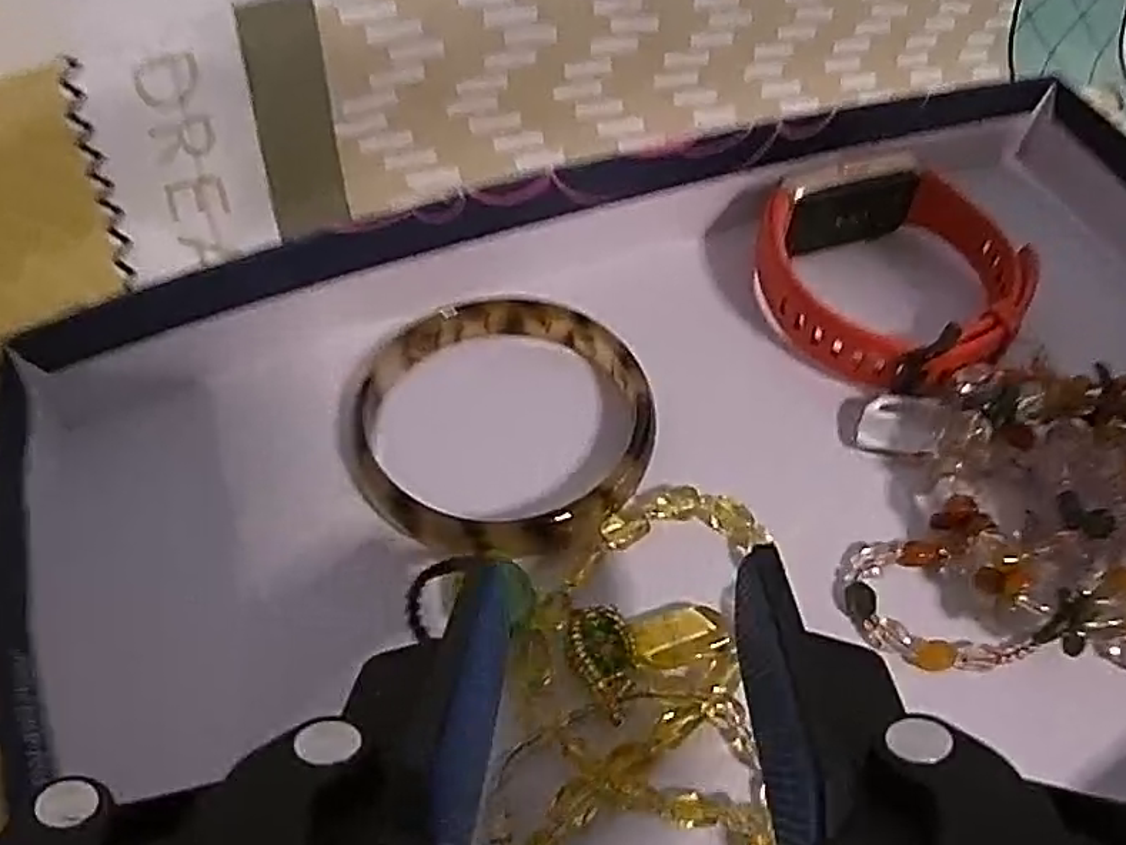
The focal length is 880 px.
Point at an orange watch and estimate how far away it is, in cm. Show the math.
Location: (846, 204)
Endpoints: (769, 200), (1003, 350)
Size in pixels = sqrt((1003 - 769)^2 + (350 - 200)^2) = 278 px
Physical size ≈ 6.4 cm
Depth = focal length * physical size / size in pixels = 880 * 6.4 / 278 = 20.3 cm
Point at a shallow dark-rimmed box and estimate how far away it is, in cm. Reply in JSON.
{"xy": [197, 577], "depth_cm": 15.0}
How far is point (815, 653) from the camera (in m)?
0.094
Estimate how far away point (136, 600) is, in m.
0.143
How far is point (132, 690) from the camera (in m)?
0.131
